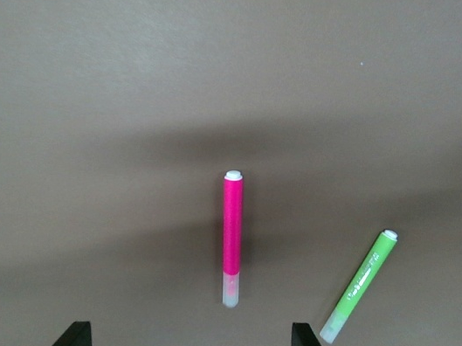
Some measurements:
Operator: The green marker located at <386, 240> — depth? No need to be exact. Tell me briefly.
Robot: I'd say 32cm.
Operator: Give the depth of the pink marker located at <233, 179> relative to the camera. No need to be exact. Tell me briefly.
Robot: The pink marker located at <233, 179> sits about 29cm away.
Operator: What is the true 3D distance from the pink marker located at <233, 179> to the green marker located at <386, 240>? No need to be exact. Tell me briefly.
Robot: I get 16cm.
